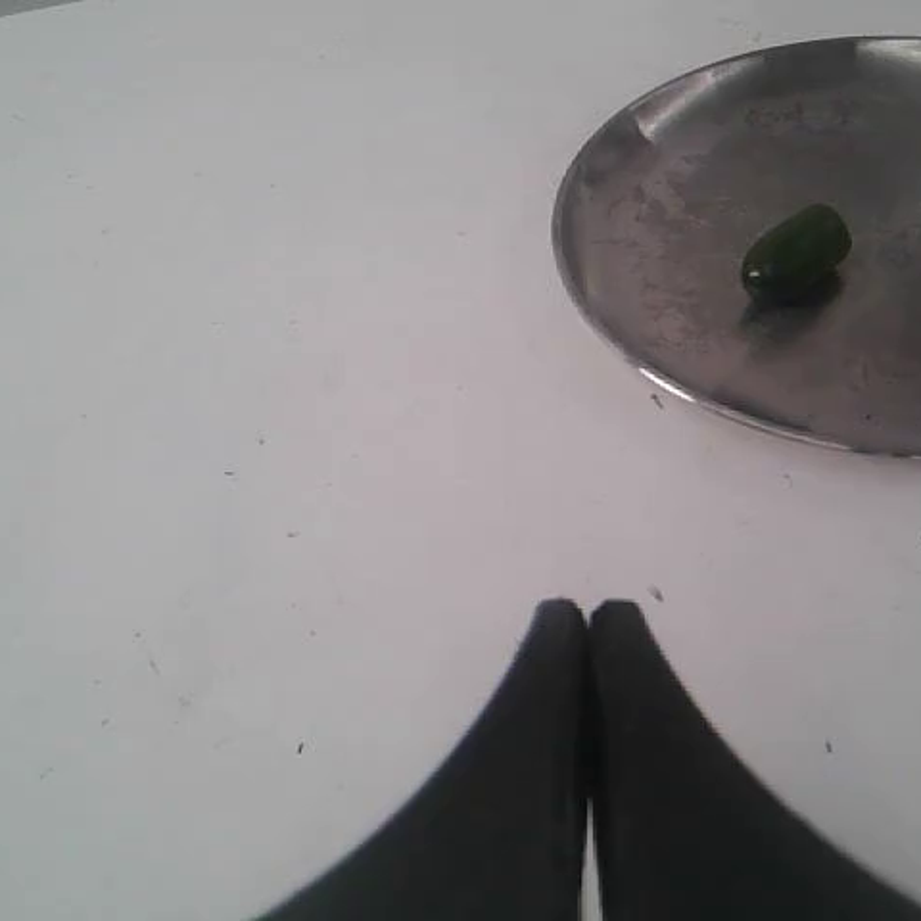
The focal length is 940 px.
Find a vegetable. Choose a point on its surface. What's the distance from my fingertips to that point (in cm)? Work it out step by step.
Where the fingertips would meet: at (588, 669), depth: about 12.0 cm
Vegetable: at (804, 248), depth: about 32.3 cm
Ahead = object depth - fingertip depth = 32.3 - 12.0 = 20.3 cm
Right of the fingertips: about 7.6 cm
Down from the fingertips: about -9.0 cm
Total distance = sqrt(ahead^2 + right^2 + down^2) = sqrt(20.3^2 + 7.6^2 + (-9.0)^2) = 23.5 cm
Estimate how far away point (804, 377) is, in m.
0.303
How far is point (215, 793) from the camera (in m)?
0.220
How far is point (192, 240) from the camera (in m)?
0.393
